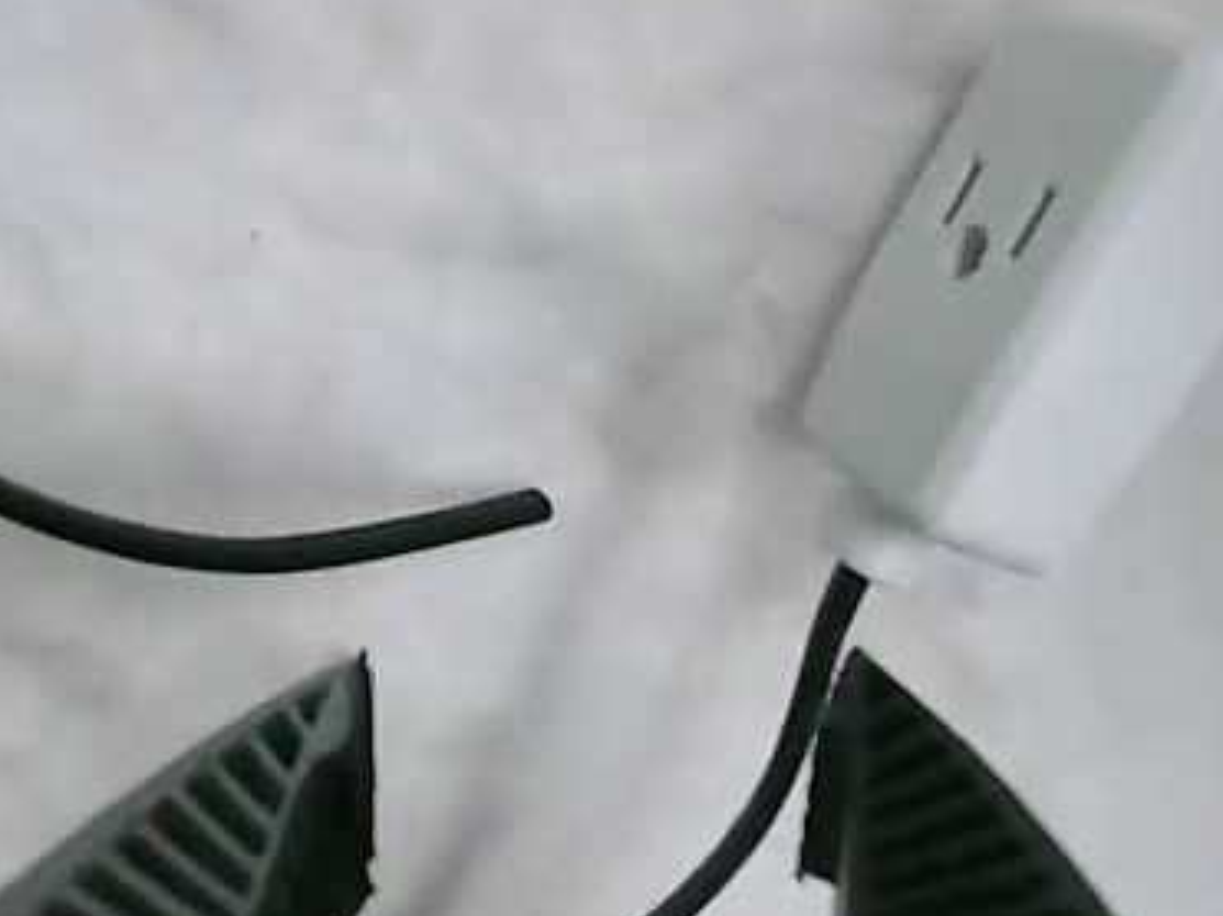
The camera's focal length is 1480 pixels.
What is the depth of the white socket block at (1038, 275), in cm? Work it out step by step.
Real span ≈ 3.4 cm
Endpoints: (904, 198), (1201, 370)
Apparent span = √((1201 − 904)² + (370 − 198)²) = 343 px
Distance = focal length × real span ÷ apparent span = 1480 × 3.4 ÷ 343 = 14.7 cm
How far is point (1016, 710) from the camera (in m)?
0.20
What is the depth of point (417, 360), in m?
0.17
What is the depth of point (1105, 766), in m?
0.20
